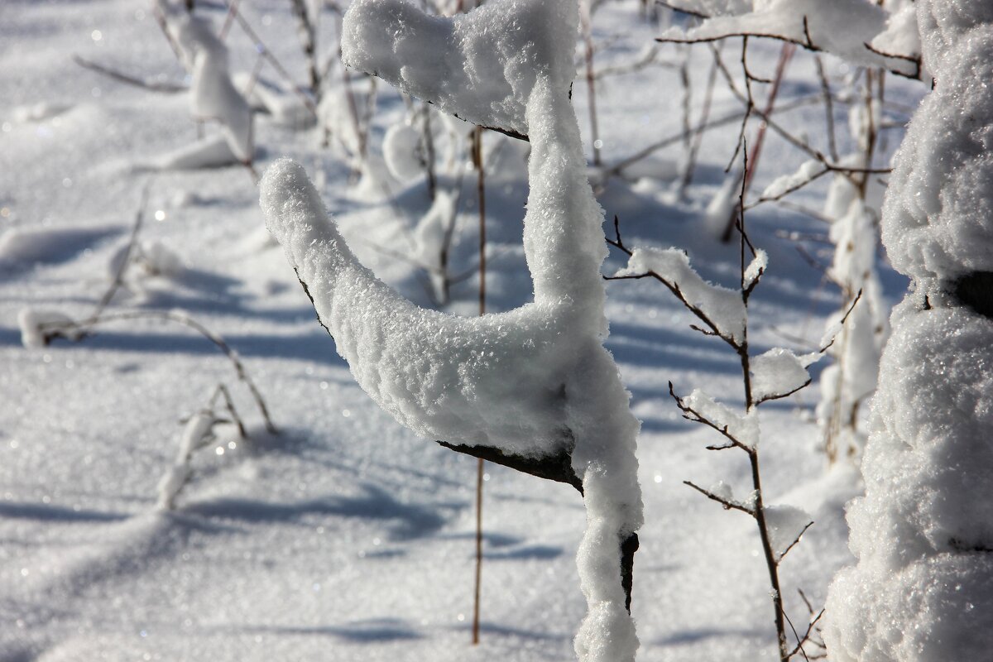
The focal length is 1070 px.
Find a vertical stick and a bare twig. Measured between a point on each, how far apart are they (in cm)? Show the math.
Vertical stick: pixel (481, 463), depth ≈ 90.8 cm
Bare twig: pixel (163, 317), depth ≈ 141.2 cm
Difference across the image ≈ 44.6 cm
Depth difference = 141.2 - 90.8 = 50.4 cm
Total distance = √(difference across the image² + depth difference²) = √(44.6² + 50.4²) = 67.3 cm
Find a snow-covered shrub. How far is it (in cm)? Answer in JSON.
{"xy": [853, 287], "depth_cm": 110.6}
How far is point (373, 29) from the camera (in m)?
0.686
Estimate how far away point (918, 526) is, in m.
0.672
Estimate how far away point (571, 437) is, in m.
0.657
